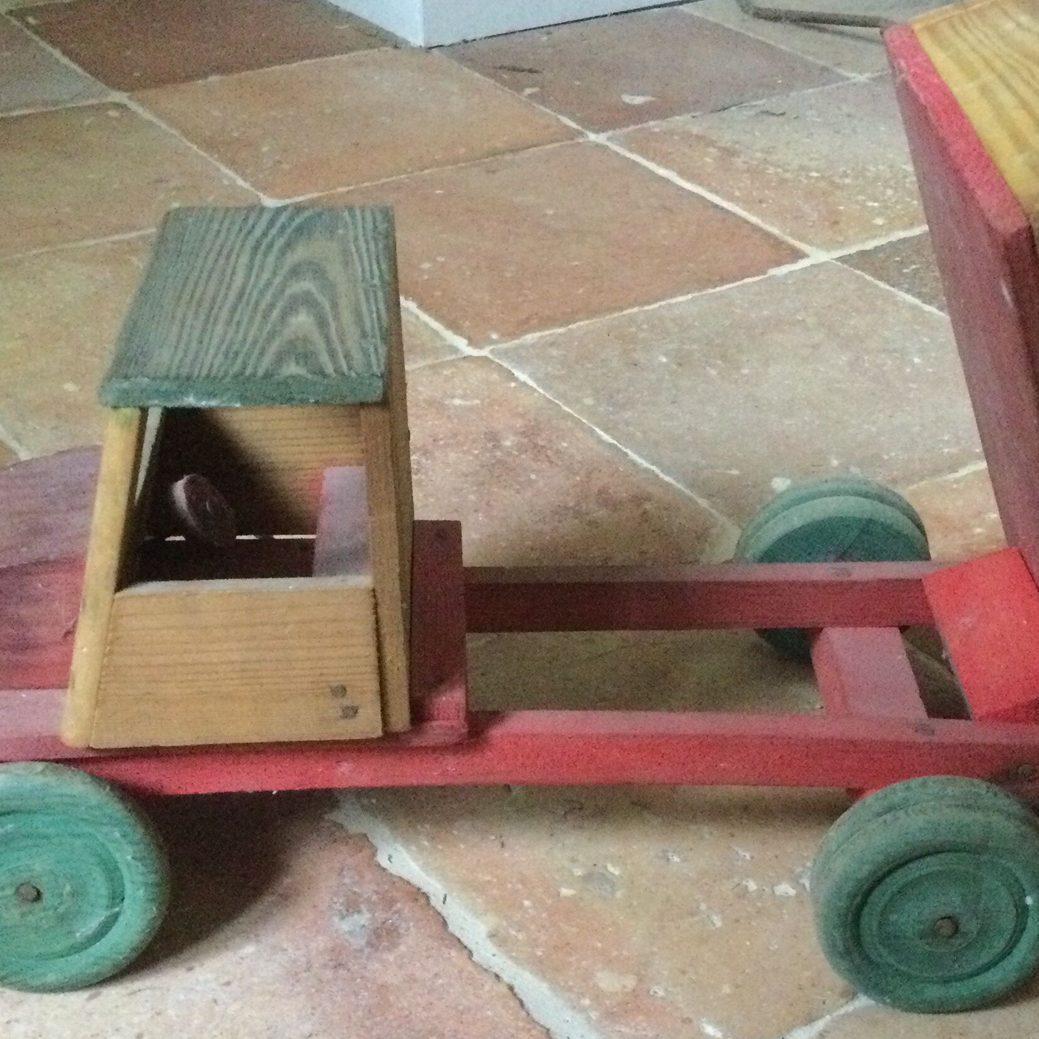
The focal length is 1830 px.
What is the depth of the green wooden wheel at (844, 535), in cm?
63.4
